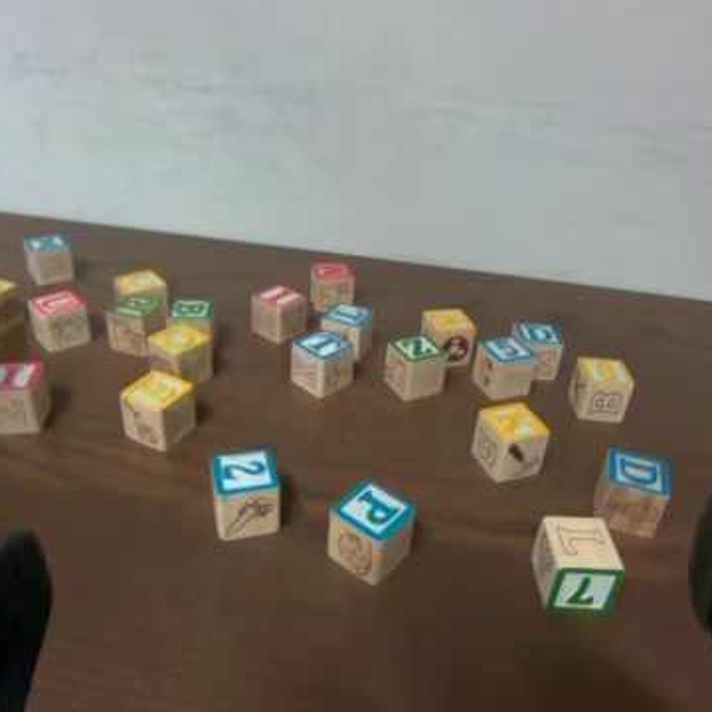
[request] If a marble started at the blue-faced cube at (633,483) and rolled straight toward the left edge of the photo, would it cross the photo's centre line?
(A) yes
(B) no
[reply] (A)
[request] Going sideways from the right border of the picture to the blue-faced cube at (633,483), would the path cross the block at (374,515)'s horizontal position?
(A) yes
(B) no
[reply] (B)
